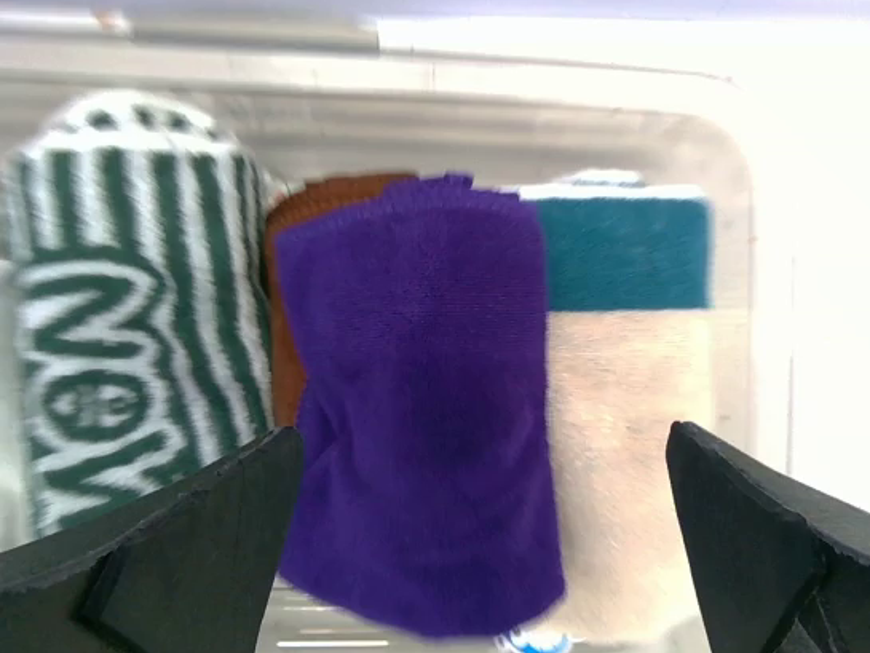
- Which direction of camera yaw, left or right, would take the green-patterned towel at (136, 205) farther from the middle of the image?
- Right.
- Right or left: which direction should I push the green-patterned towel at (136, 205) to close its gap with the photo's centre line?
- Right.
